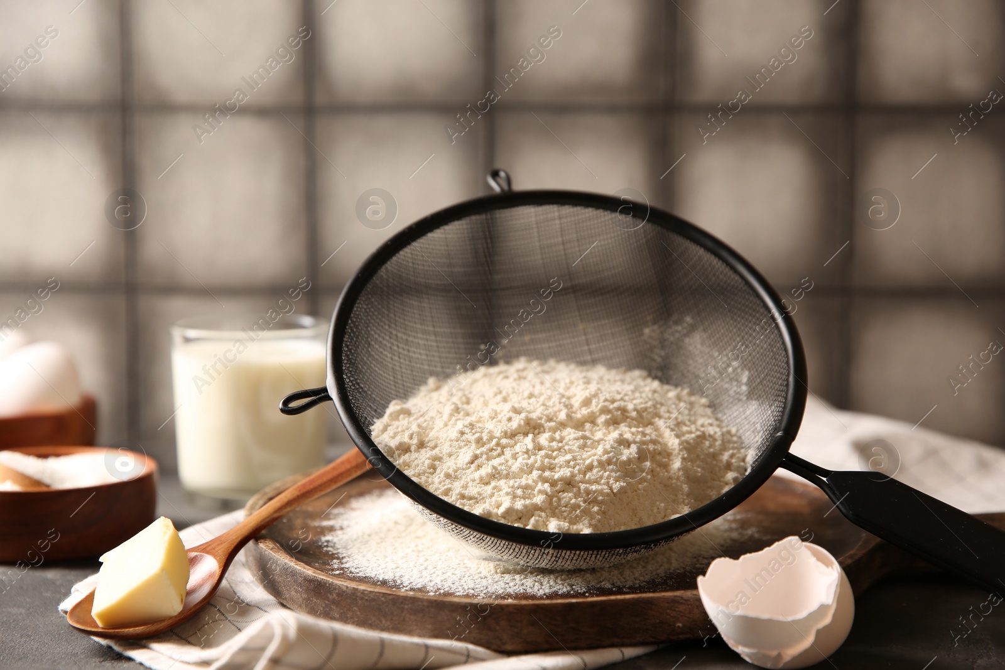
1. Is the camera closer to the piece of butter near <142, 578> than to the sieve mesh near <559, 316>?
yep
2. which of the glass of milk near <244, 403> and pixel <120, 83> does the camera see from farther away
pixel <120, 83>
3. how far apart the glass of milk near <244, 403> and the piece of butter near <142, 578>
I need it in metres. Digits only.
0.15
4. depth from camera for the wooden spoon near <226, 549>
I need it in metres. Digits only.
0.42
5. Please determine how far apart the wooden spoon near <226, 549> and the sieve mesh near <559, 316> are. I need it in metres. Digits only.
0.20
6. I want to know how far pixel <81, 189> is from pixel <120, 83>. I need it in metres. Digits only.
0.07
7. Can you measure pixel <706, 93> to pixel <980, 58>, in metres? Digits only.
0.17
